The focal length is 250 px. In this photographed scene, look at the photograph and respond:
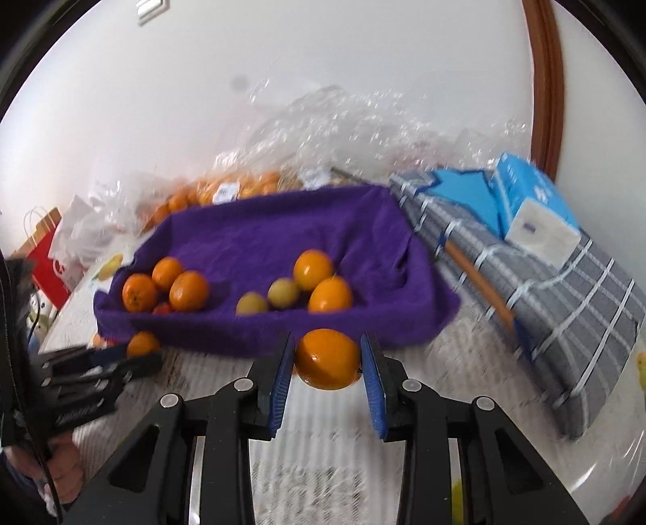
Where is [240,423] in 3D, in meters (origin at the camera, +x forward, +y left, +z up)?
(0.060, 0.026, -0.043)

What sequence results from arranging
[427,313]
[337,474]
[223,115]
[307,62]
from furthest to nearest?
[223,115], [307,62], [427,313], [337,474]

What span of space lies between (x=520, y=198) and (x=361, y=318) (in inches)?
7.67

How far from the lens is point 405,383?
0.078 m

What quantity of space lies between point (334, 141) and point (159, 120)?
1.298 ft

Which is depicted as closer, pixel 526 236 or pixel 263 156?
pixel 526 236

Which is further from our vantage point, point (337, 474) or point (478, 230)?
point (478, 230)

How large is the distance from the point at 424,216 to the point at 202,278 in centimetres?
23.0

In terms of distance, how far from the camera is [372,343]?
106mm

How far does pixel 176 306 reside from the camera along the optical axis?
0.654 feet

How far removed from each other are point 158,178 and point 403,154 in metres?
0.433

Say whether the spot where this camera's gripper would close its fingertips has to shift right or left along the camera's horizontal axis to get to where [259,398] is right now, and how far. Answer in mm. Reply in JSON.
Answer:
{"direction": "left", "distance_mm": 24}

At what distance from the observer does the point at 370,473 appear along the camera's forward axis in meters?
0.110

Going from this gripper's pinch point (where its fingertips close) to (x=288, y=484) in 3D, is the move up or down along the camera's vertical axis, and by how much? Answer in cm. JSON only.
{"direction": "down", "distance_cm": 8.8}

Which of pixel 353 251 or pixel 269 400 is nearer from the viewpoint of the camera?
pixel 269 400

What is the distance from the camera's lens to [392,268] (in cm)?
20.1

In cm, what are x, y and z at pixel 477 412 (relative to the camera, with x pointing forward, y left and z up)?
(5.8, -4.6, -4.3)

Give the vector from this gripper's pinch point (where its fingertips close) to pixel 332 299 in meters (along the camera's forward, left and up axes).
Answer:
(0.049, -0.002, 0.019)

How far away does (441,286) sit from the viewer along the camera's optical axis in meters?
0.196

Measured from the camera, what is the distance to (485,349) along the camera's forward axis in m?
0.158

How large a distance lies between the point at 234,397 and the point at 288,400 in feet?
0.316

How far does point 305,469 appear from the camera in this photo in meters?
0.116

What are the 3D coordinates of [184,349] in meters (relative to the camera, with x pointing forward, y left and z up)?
(0.187, 0.128, -0.066)

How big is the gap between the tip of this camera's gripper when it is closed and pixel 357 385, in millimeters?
51

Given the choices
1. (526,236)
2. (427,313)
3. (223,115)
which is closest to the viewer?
(427,313)

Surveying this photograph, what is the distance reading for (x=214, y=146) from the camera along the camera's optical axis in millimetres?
420

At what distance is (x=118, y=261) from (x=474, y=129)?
707 millimetres
